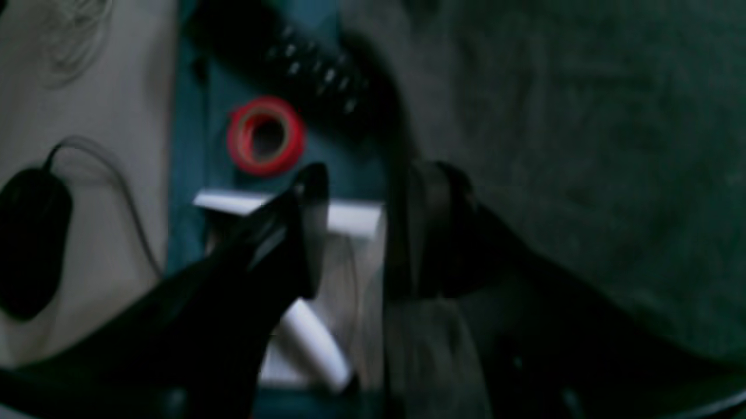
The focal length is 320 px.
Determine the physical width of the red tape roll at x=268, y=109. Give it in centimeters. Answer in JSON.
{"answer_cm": 5.0}
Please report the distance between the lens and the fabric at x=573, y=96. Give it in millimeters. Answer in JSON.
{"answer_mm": 194}
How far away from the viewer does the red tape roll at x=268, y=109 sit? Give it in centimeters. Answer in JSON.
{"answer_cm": 20.5}
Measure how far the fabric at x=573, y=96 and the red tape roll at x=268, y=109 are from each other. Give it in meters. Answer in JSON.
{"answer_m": 0.192}
